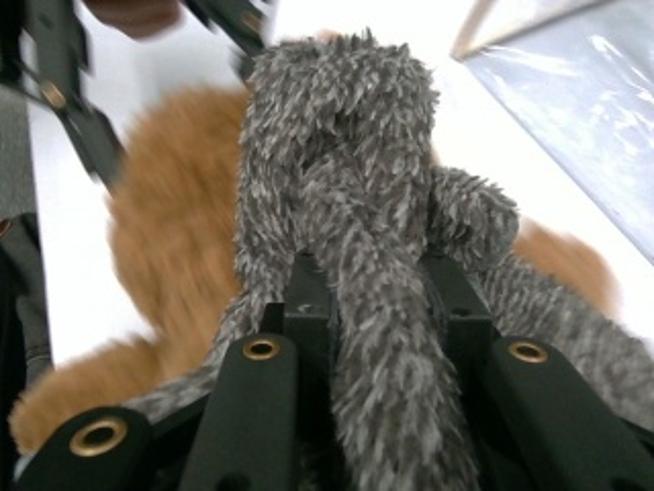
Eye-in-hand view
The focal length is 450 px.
Input: Which is closest to the camera between the spot at (31,33) and the spot at (368,422)?
Output: the spot at (368,422)
Input: From this vantage point, how far off is the spot at (307,170)?
Output: 0.101 meters
Input: Which is closest to the camera between the spot at (123,21) and the spot at (344,154)?
Output: the spot at (344,154)
Input: Between the spot at (17,395) and the spot at (397,369), which is further from where the shot was taken?
Output: the spot at (17,395)
Input: how far apart the spot at (397,369) and the spot at (307,170)
Output: 0.051 meters
